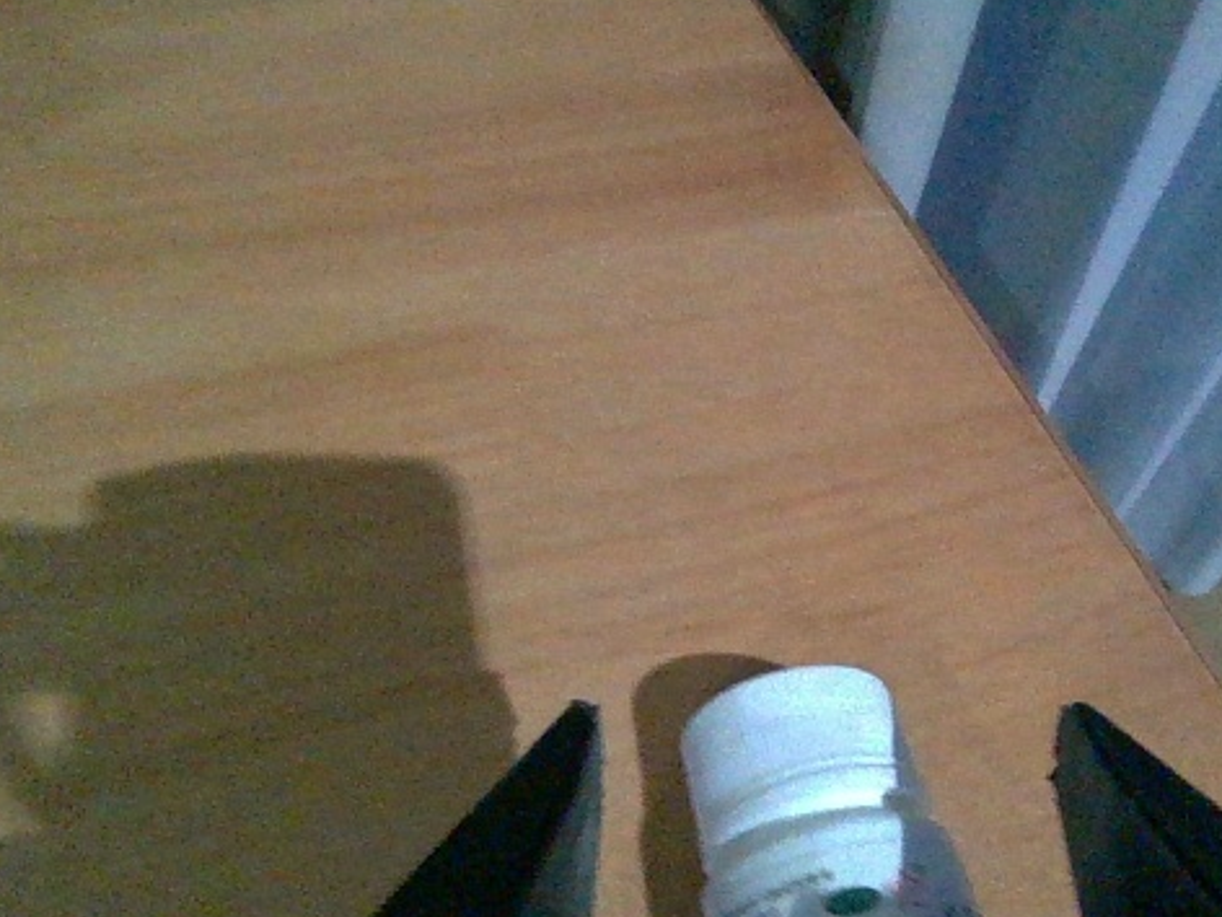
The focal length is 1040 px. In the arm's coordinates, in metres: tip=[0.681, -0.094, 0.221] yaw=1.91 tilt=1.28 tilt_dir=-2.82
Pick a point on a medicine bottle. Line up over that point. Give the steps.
Medicine bottle: at (829, 897)
Going straight down, the gripper lands at: (803, 804)
Gap right in the picture ≈ 0.002 m
Gap up in the picture ≈ -0.010 m
Picture right, in the arm's axes = (cos(yaw), sin(yaw)) = (cos(1.91), sin(1.91)) = (-0.333, 0.943)
Picture up, in the arm's axes = (-sin(yaw), cos(yaw)) = (-0.943, -0.333)
Move = gap right × picture right + gap up × picture up = 0.002 × (-0.333, 0.943) + (-0.010) × (-0.943, -0.333) = (0.009, 0.005) m
Target = tip + move = (0.681, -0.094) + (0.009, 0.005) = (0.690, -0.089) m
Distance to move = √(0.009² + 0.005²) = 0.010 m
Already lined up (within 0.02 m)? 0.010 < 0.02, so yes
